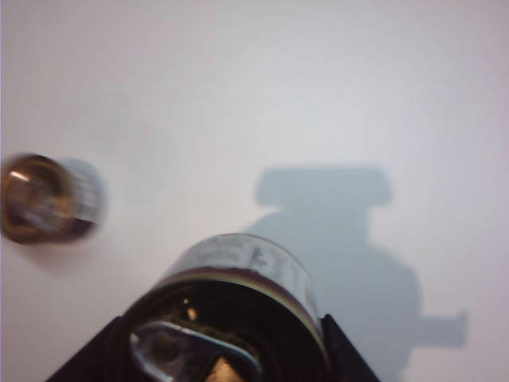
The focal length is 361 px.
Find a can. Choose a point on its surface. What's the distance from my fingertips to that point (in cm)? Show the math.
Where the fingertips would meet: at (225, 330), depth ≈ 9.6 cm
Can: at (47, 199), depth ≈ 21.8 cm
Ahead = object depth - fingertip depth = 21.8 - 9.6 = 12.2 cm
Right of the fingertips ≈ -11.8 cm
Down from the fingertips ≈ -3.1 cm
Straight-line distance = √(ahead² + right² + down²) = √(12.2² + (-11.8)² + (-3.1)²) = 17.3 cm
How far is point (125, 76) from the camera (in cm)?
26.5
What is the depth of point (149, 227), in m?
0.247
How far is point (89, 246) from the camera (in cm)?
25.0
